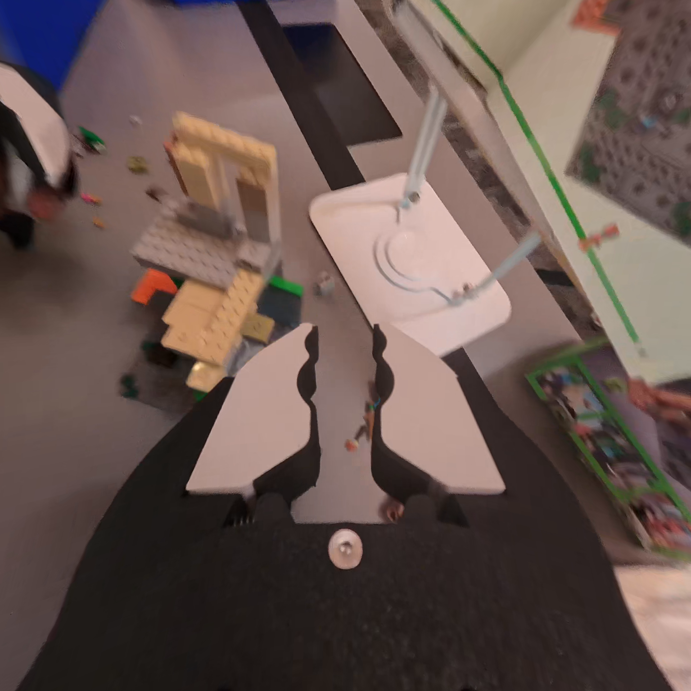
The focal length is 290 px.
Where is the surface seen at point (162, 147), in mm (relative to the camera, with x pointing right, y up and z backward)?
(-208, 226, -330)

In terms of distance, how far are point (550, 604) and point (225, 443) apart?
6.9 centimetres

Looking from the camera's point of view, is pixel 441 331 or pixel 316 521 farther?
pixel 441 331

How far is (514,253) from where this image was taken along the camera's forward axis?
0.734ft

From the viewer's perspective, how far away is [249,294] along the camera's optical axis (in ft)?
0.610

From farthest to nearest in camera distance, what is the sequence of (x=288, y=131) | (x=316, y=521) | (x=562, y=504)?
(x=288, y=131) > (x=316, y=521) > (x=562, y=504)

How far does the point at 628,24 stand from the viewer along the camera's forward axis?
10.3cm

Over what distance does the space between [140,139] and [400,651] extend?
465 millimetres

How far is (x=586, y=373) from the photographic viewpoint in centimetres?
25.5

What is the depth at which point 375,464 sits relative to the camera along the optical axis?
75 mm

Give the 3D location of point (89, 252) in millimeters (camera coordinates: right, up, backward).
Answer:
(-244, 88, -276)

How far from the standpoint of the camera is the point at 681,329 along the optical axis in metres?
0.124

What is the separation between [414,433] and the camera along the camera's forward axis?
0.075 m

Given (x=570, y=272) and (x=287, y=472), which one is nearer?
(x=287, y=472)

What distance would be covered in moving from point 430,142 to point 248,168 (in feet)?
0.705

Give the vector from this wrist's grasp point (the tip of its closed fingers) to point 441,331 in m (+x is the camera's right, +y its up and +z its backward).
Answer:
(0.102, 0.006, -0.164)

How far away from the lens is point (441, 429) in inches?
2.98

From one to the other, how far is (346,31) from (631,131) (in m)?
0.555

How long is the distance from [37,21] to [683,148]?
0.534 meters

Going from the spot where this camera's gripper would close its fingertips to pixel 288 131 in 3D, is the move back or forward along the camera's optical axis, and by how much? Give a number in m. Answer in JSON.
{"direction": "forward", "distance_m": 0.226}

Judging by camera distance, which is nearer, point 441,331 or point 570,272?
point 570,272

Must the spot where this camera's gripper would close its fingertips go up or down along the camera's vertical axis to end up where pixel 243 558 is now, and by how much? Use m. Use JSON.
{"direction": "down", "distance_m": 0.044}

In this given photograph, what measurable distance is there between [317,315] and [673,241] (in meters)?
0.240

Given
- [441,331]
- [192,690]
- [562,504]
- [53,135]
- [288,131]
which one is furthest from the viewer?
[288,131]

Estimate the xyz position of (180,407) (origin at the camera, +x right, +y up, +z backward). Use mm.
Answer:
(-137, -51, -240)

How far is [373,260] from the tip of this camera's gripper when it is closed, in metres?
0.200

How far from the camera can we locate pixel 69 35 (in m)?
0.335
